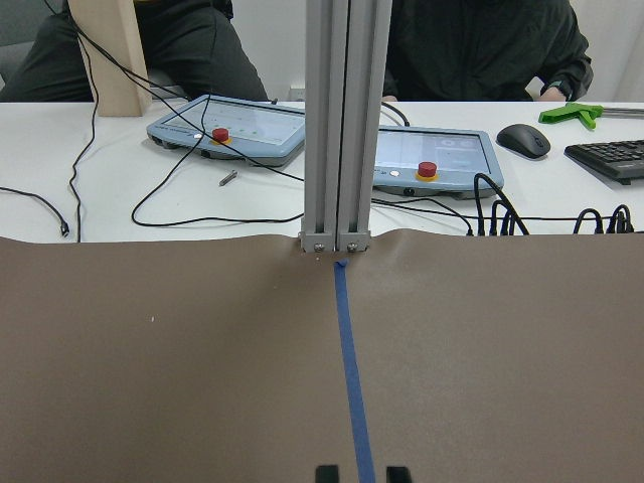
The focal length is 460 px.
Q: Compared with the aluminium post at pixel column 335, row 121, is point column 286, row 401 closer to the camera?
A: Yes.
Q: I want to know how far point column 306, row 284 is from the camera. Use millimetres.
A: 428
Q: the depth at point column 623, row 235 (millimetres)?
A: 505
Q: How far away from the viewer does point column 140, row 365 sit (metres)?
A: 0.351
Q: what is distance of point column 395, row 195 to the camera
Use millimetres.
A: 758
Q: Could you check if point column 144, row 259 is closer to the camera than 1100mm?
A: Yes.
